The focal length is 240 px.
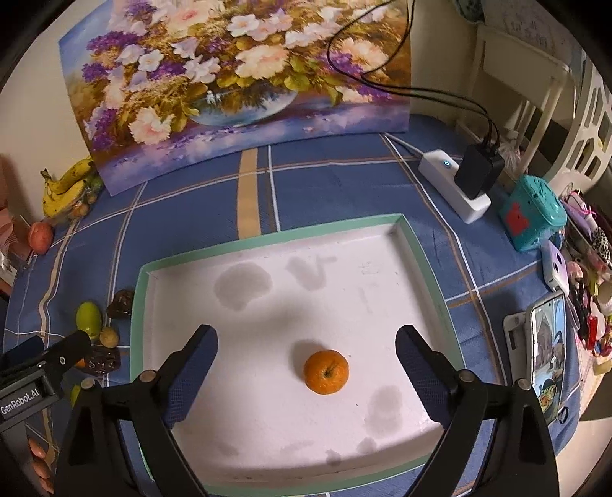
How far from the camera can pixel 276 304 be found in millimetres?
215

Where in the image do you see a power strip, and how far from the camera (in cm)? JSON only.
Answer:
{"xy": [454, 187], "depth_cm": 24.7}

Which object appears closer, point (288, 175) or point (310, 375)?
point (310, 375)

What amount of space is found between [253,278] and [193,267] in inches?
2.72

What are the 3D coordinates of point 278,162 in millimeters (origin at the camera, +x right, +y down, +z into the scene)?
(-38, -144, 315)

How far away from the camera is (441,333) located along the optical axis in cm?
17.9

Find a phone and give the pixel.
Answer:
(547, 351)

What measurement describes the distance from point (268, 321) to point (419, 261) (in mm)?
153

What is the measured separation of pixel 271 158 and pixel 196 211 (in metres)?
0.135

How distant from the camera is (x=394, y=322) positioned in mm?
198

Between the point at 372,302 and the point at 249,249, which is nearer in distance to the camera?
the point at 372,302

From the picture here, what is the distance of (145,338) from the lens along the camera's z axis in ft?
0.630

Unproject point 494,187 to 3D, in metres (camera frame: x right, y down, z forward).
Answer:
(0.318, -0.126, 0.283)

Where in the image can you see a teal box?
(535, 209)

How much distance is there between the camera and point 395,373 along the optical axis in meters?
0.176

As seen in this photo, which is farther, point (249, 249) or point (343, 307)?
point (249, 249)

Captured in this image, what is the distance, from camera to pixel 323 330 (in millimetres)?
200

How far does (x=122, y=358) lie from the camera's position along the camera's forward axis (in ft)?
0.628

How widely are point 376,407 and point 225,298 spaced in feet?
0.565

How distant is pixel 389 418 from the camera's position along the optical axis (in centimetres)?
15.7
